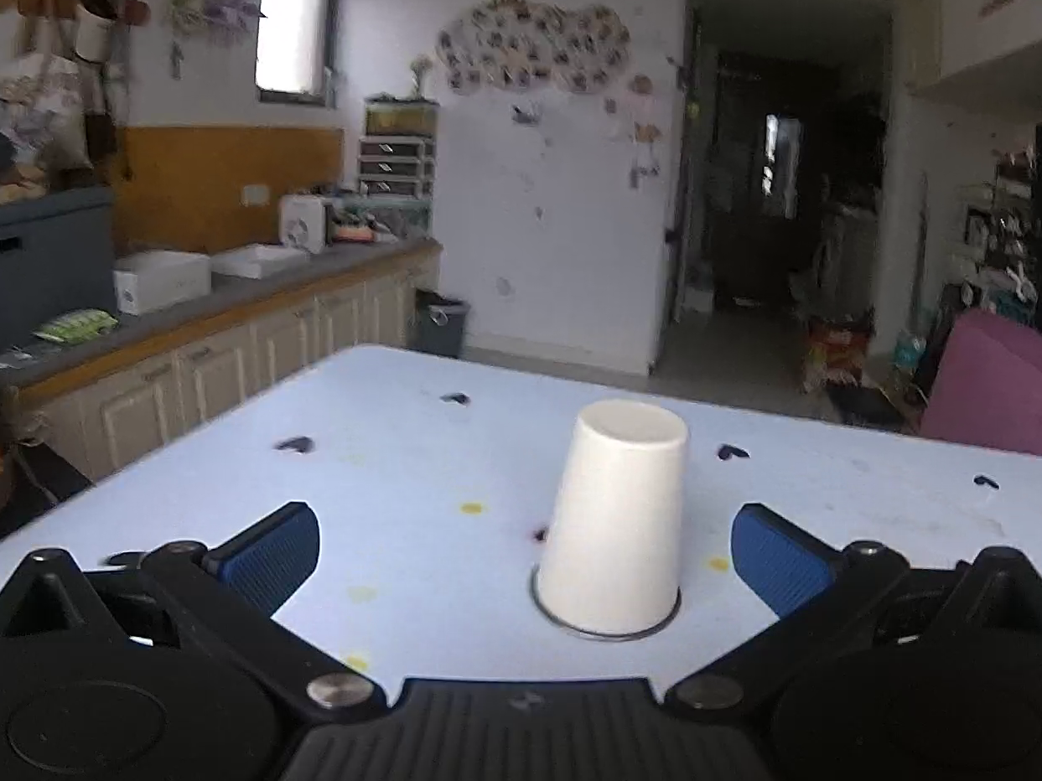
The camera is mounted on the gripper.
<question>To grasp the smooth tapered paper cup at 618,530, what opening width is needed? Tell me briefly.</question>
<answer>About 64 mm, judging by the image.</answer>
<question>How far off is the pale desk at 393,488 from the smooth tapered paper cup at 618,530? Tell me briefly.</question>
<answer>Straight line: 187 mm.</answer>
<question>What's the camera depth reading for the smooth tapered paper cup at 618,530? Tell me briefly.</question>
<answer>Maybe 278 mm.</answer>
